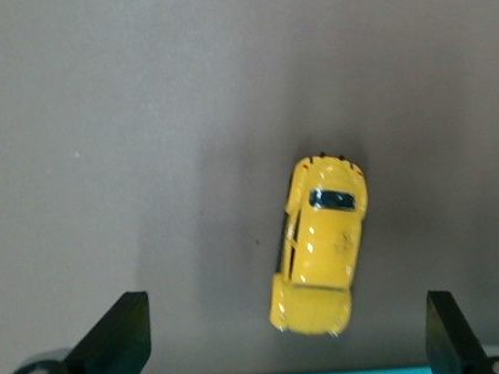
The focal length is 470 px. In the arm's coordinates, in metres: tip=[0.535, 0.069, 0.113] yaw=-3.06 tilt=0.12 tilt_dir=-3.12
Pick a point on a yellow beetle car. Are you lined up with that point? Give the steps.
Yellow beetle car: at (327, 205)
Going straight down, the gripper lands at: (278, 204)
Error right in the image ≈ 0.026 m
Error up in the image ≈ 0.008 m
Image right, in the arm's axes = (cos(yaw), sin(yaw)) = (cos(-3.06), sin(-3.06)) = (-0.997, -0.082)
Image up, in the arm's axes = (-sin(yaw), cos(yaw)) = (0.082, -0.997)
Move = error right × image right + error up × image up = 0.026 × (-0.997, -0.082) + 0.008 × (0.082, -0.997) = (-0.025, -0.010) m
Target = tip + move = (0.535, 0.069) + (-0.025, -0.010) = (0.510, 0.059) m
Distance to move = √((-0.025)² + (-0.010)²) = 0.027 m
Lined up (within 0.02 m)? 0.027 ≥ 0.02, so no
